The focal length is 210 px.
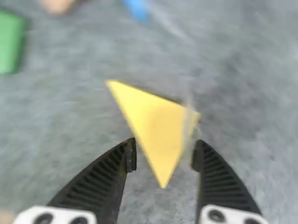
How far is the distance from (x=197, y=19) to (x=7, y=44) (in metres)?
0.125

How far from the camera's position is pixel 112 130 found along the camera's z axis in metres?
0.164

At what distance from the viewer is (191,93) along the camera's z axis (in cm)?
16.7

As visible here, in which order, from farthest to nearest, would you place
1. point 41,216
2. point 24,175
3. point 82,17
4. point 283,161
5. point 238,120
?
point 283,161, point 238,120, point 24,175, point 82,17, point 41,216

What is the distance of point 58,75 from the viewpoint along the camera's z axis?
14.6 centimetres

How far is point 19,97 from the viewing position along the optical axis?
145mm

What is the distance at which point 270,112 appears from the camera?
0.608 ft

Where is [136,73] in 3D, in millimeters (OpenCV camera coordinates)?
(-13, -29, 155)

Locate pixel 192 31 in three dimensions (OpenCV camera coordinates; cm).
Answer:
(2.9, -5.9, 15.4)

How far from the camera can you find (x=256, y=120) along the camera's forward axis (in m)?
0.185

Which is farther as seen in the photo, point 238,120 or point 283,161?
point 283,161

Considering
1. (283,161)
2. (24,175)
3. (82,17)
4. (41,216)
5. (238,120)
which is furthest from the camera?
(283,161)

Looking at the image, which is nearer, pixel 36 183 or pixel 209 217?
pixel 209 217

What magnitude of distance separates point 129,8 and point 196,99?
3.25 inches

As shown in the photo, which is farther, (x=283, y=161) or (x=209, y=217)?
(x=283, y=161)

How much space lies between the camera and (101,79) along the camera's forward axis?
15.2 cm

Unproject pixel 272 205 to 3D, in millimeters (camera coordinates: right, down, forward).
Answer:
(123, 96, 217)

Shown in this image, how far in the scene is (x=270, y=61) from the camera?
17.1cm

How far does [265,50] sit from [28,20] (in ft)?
0.564

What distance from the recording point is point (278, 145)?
7.77 inches

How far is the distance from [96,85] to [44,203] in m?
0.106

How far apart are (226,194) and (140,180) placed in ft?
0.347

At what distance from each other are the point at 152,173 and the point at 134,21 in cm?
12.0
